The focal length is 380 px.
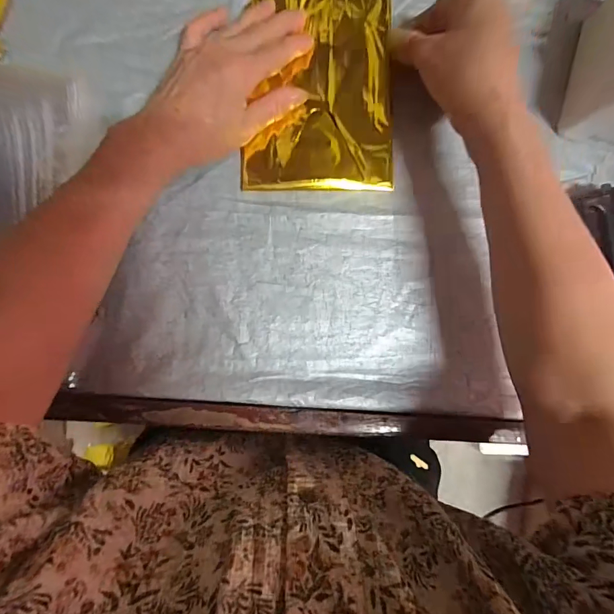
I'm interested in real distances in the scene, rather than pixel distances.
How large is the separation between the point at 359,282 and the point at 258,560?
0.746 feet

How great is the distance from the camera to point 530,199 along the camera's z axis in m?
0.249

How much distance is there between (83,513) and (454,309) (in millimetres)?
320

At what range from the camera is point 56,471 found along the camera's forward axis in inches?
9.75

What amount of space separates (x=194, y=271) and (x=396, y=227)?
18.8cm

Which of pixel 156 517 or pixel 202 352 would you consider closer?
pixel 156 517

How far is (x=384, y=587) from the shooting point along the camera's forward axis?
0.211m

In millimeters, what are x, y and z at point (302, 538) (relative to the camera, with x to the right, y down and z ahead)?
(-3, 144, 234)

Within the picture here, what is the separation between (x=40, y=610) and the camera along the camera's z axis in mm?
166

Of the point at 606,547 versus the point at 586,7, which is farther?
the point at 586,7

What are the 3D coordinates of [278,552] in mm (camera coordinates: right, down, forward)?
(-17, 148, 226)

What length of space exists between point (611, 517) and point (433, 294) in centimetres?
20.3

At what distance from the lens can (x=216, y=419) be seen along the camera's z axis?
318mm

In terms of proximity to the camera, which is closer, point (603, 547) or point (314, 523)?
point (603, 547)

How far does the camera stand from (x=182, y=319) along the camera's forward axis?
331mm

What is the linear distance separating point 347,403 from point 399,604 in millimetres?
155

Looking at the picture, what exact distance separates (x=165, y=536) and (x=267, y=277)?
0.684ft

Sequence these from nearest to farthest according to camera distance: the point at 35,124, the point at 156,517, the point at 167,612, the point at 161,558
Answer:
1. the point at 167,612
2. the point at 161,558
3. the point at 156,517
4. the point at 35,124

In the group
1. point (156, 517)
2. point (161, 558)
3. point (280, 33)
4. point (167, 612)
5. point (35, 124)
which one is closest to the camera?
point (167, 612)

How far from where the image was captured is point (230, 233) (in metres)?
0.339

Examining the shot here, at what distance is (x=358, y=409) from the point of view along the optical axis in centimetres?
33.7

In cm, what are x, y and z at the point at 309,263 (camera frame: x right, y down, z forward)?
(0.2, -3.9, 34.5)

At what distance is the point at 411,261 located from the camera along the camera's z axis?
0.352 meters
